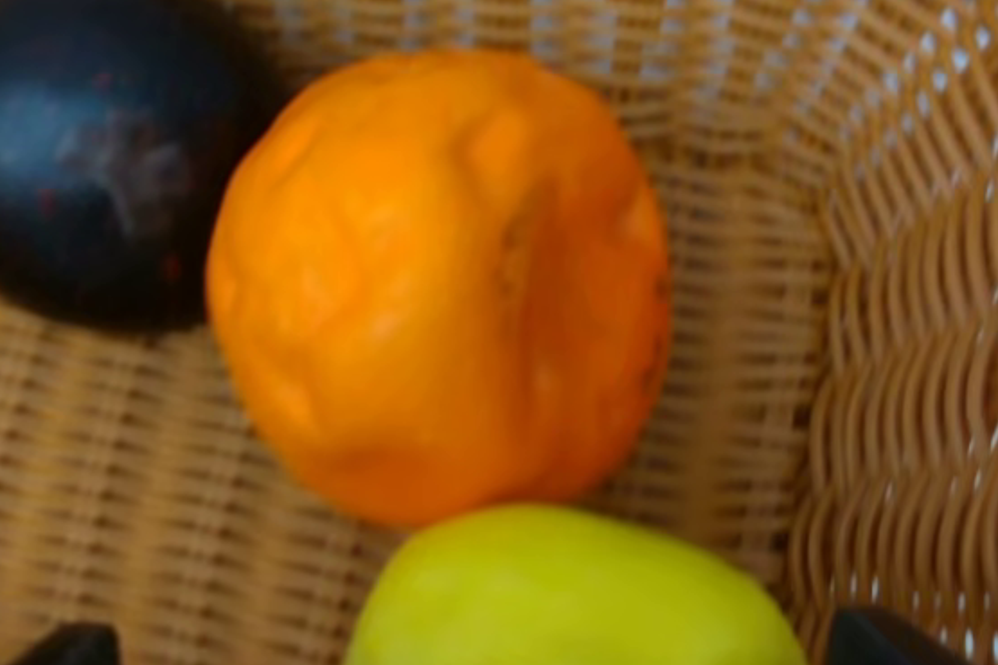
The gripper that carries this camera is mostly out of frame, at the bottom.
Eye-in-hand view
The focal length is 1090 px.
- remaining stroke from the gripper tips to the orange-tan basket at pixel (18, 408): 0.109 metres.
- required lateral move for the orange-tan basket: Left.
